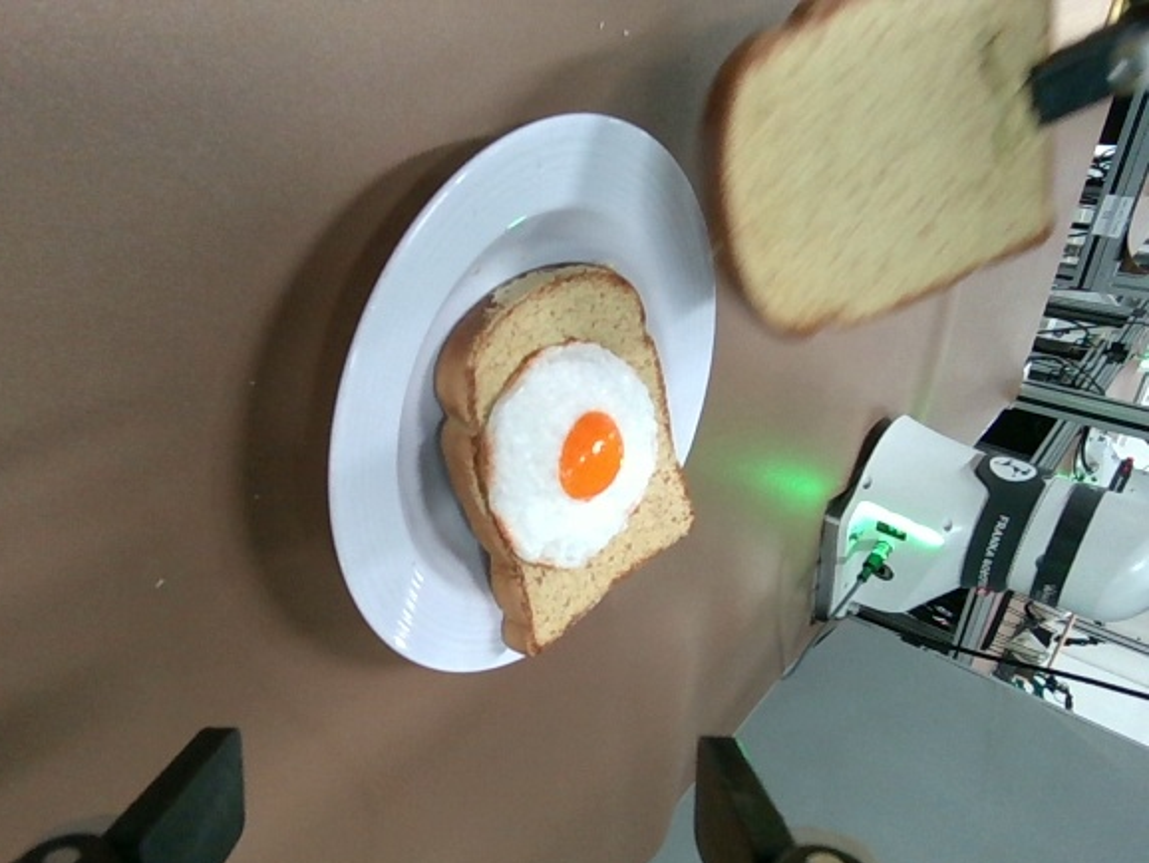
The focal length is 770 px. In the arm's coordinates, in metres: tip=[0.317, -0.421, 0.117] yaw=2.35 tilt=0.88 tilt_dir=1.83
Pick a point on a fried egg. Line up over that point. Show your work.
Fried egg: at (573, 426)
Spot straight below the gripper: (194, 559)
Error right in the picture ≈ 0.136 m
Error up in the picture ≈ 0.014 m
Picture right, in the arm's axes = (cos(yaw), sin(yaw)) = (cos(2.35), sin(2.35)) = (-0.703, 0.711)
Picture up, in the arm's axes = (-sin(yaw), cos(yaw)) = (-0.711, -0.703)
Move = error right · picture right + error up · picture up = 0.136 · (-0.703, 0.711) + 0.014 · (-0.711, -0.703) = (-0.106, 0.087) m
Goal = tip + move = (0.317, -0.421) + (-0.106, 0.087) = (0.211, -0.334) m
Length of the move = √((-0.106)² + 0.087²) = 0.137 m
Lined up already (within 0.02 m)? 0.137 ≥ 0.02, so no
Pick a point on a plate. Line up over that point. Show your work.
Plate: at (581, 187)
Spot straight below the gripper: (194, 559)
Error right in the picture ≈ 0.146 m
Error up in the picture ≈ 0.098 m
Picture right, in the arm's axes = (cos(yaw), sin(yaw)) = (cos(2.35), sin(2.35)) = (-0.703, 0.711)
Picture up, in the arm's axes = (-sin(yaw), cos(yaw)) = (-0.711, -0.703)
Move = error right · picture right + error up · picture up = 0.146 · (-0.703, 0.711) + 0.098 · (-0.711, -0.703) = (-0.172, 0.035) m
Goal = tip + move = (0.317, -0.421) + (-0.172, 0.035) = (0.145, -0.386) m
Length of the move = √((-0.172)² + 0.035²) = 0.176 m
Lined up already (within 0.02 m)? 0.176 ≥ 0.02, so no
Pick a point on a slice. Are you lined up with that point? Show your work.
Slice: at (563, 303)
Spot straight below the gripper: (194, 559)
Error right in the picture ≈ 0.148 m
Error up in the picture ≈ 0.056 m
Picture right, in the arm's axes = (cos(yaw), sin(yaw)) = (cos(2.35), sin(2.35)) = (-0.703, 0.711)
Picture up, in the arm's axes = (-sin(yaw), cos(yaw)) = (-0.711, -0.703)
Move = error right · picture right + error up · picture up = 0.148 · (-0.703, 0.711) + 0.056 · (-0.711, -0.703) = (-0.144, 0.066) m
Goal = tip + move = (0.317, -0.421) + (-0.144, 0.066) = (0.173, -0.355) m
Length of the move = √((-0.144)² + 0.066²) = 0.158 m
Lined up (within 0.02 m)? 0.158 ≥ 0.02, so no
